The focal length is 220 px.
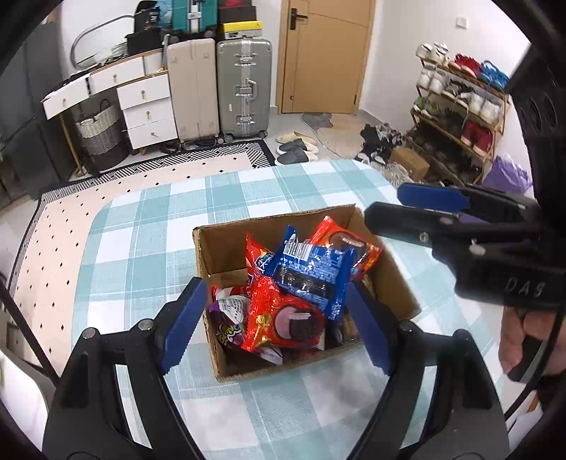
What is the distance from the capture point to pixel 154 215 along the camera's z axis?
1.237ft

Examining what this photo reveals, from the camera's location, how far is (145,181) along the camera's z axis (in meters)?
1.154

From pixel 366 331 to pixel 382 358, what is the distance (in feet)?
0.066

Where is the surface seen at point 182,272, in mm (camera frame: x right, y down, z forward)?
(-144, 75, 303)

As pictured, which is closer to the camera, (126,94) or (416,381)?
(416,381)

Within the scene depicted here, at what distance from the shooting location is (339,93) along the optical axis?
1.913 meters

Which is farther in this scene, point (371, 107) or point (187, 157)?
point (371, 107)

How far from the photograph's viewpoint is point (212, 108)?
1.258 m

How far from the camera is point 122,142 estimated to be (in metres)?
1.251

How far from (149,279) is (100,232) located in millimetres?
181

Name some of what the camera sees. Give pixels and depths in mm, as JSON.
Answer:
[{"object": "teal-and-white checked cloth", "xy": [141, 219], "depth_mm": 367}, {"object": "open brown cardboard box", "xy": [226, 247], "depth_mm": 258}]

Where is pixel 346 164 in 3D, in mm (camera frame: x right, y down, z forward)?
(175, -149, 518)

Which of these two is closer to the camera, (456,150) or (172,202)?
(172,202)

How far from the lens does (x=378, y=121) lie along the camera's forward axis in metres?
1.913

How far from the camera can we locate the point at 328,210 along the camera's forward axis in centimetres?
25.2

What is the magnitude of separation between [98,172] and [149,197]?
4.511 feet

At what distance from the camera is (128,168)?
1.239 metres

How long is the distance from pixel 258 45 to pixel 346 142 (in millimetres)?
990
